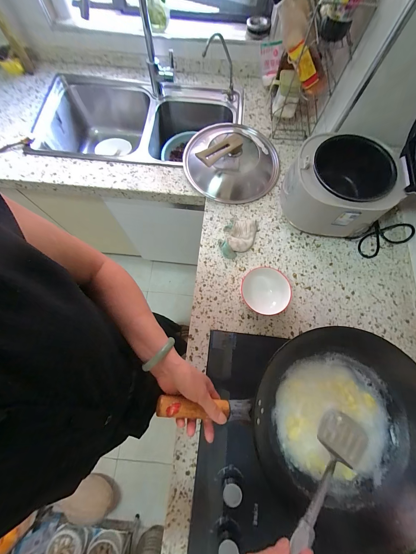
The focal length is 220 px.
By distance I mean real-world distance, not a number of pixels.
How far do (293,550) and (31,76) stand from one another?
1.47 meters

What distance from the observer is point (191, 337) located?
0.60m

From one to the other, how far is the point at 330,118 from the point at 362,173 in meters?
0.20

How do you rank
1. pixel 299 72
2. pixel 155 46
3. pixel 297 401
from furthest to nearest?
pixel 155 46, pixel 299 72, pixel 297 401

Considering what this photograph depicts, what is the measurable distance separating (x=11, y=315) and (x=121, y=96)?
1.06m

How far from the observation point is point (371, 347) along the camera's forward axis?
1.513ft

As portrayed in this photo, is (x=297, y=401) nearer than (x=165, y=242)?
Yes

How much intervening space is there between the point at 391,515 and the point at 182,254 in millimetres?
1046

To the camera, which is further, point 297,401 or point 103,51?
point 103,51

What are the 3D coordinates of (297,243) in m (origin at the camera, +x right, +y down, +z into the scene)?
(0.273, -0.104, 0.686)

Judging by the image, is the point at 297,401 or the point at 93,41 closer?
the point at 297,401

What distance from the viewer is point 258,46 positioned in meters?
0.79

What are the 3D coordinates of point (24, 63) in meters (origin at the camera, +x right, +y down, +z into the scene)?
(-0.688, -0.799, 0.821)

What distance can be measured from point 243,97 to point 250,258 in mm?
668

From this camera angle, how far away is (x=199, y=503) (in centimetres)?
67.4

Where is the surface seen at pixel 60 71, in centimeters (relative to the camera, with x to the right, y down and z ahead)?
(-57.7, -80.7, 86.1)

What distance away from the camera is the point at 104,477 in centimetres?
109.7

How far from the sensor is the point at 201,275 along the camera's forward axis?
65.1cm

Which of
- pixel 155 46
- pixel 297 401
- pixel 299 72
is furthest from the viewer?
pixel 155 46

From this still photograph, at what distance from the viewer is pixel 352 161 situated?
23.98 inches

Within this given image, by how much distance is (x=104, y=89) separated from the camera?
2.922ft

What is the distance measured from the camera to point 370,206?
21.30 inches

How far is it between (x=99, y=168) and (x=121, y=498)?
1469mm
